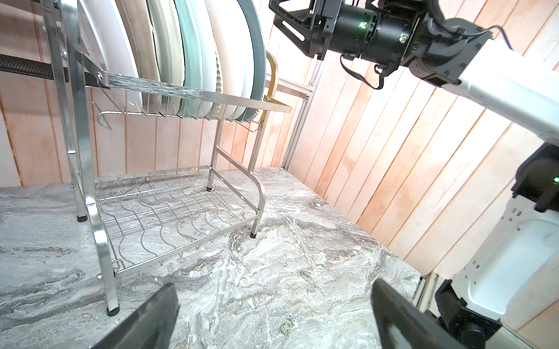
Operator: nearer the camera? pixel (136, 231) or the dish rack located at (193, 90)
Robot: dish rack located at (193, 90)
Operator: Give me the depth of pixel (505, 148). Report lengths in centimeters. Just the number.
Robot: 54.4
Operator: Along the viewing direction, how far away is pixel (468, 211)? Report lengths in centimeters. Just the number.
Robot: 60.4
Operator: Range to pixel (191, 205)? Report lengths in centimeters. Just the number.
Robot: 56.6
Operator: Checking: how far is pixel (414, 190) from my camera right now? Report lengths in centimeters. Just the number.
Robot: 69.5
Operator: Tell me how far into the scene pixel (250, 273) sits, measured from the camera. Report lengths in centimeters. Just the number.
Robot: 43.8
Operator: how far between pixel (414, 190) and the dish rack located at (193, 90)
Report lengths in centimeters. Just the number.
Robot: 76.6
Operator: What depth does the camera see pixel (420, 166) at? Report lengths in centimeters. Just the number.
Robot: 67.9
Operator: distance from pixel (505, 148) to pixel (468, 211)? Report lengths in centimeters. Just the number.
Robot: 18.8
